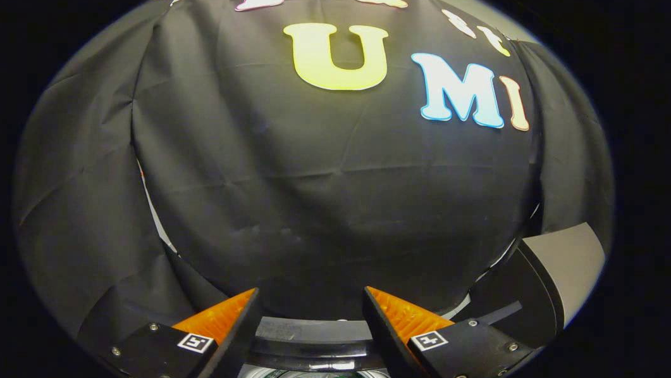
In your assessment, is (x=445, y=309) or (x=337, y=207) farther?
(x=445, y=309)

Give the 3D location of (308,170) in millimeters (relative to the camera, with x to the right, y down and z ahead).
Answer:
(-75, -59, 570)

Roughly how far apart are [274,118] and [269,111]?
2.8 cm

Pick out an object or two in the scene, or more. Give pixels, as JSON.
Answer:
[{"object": "grey panel", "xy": [566, 266]}, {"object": "washer", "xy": [310, 346]}]

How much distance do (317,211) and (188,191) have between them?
385 millimetres

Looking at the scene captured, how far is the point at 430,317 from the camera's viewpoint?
90mm

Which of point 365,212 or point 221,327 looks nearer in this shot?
point 221,327

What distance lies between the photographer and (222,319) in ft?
0.272

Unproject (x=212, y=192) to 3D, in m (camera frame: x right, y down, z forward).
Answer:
(-0.339, 0.003, 0.502)

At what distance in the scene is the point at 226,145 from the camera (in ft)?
1.605

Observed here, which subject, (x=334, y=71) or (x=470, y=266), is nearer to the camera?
(x=334, y=71)

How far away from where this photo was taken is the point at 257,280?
0.625 metres

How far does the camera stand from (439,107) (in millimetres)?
577

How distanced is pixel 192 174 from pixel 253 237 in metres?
0.285

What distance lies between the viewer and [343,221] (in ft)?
2.088

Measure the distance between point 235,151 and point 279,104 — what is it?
0.190m

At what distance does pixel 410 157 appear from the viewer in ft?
2.028

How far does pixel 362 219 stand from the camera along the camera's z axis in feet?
2.124
